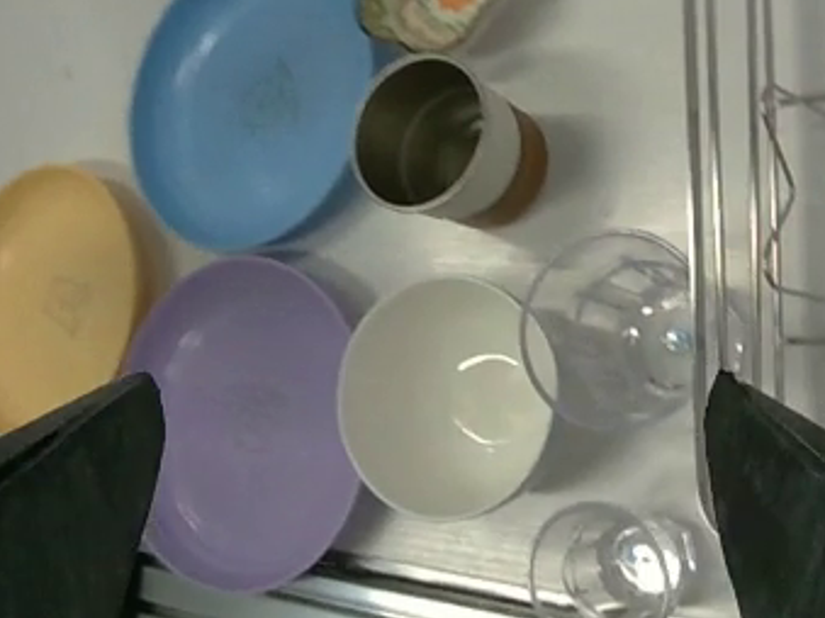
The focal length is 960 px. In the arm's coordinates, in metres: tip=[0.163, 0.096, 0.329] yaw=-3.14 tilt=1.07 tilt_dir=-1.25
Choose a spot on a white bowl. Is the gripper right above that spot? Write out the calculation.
White bowl: at (446, 422)
Spot straight below the gripper: (816, 395)
Error right in the image ≈ -0.195 m
Error up in the image ≈ -0.016 m
Image right, in the arm's axes = (cos(yaw), sin(yaw)) = (cos(-3.14), sin(-3.14)) = (-1.000, -0.002)
Image up, in the arm's axes = (-sin(yaw), cos(yaw)) = (0.002, -1.000)
Move = error right * image right + error up * image up = -0.195 * (-1.000, -0.002) + (-0.016) * (0.002, -1.000) = (0.195, 0.016) m
Goal = tip + move = (0.163, 0.096) + (0.195, 0.016) = (0.358, 0.112) m
Length of the move = sqrt(0.195^2 + 0.016^2) = 0.196 m
Lined up (within 0.02 m)? 0.196 >= 0.02, so no
